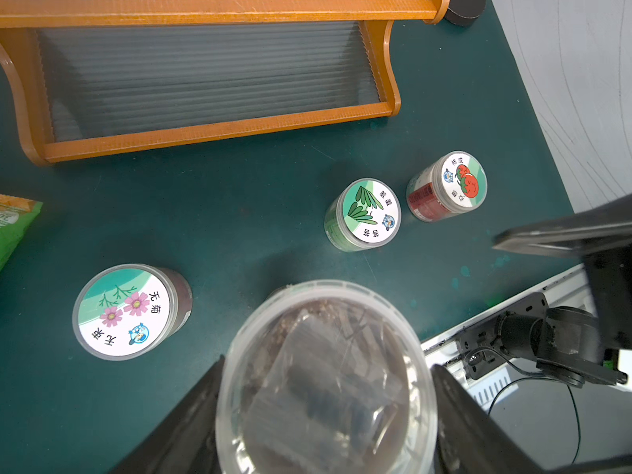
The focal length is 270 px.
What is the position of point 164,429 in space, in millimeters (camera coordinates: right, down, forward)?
(-37, 44, 68)

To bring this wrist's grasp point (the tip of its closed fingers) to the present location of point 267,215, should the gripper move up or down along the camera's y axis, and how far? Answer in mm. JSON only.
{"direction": "up", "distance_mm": 78}

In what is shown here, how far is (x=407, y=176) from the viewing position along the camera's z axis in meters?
0.446

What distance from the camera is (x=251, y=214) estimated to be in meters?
0.384

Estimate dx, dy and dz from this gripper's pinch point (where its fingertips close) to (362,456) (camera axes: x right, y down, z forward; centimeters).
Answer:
(0.9, 1.3, -1.7)

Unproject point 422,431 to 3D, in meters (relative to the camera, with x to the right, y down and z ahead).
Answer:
(0.032, 0.054, 0.080)

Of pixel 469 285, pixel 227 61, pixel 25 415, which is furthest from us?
pixel 469 285

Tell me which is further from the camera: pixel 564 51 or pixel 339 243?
pixel 564 51

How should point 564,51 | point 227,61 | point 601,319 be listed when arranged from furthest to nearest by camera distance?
point 564,51 > point 227,61 > point 601,319

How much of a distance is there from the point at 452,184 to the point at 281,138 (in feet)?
0.849

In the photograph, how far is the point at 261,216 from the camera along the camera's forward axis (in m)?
0.387

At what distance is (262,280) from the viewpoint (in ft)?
1.234

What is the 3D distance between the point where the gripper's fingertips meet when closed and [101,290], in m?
0.263

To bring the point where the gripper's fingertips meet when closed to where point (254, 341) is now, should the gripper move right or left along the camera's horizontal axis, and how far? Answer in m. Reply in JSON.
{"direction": "left", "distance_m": 0.024}

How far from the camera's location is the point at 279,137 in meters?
0.408

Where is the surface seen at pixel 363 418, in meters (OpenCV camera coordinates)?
(0.014, 0.051, 0.080)

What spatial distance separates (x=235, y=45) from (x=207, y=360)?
1.400 ft

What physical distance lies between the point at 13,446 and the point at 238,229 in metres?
0.313

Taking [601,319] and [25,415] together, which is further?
[25,415]

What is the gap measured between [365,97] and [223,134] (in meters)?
0.241

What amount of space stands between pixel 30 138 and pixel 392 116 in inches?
18.94

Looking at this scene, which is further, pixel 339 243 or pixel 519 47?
pixel 519 47

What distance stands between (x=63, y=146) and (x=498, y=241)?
0.455 meters

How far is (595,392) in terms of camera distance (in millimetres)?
468

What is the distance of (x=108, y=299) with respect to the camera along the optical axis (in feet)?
0.855

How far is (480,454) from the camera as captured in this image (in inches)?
2.50

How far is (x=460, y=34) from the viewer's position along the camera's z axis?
51.3 cm
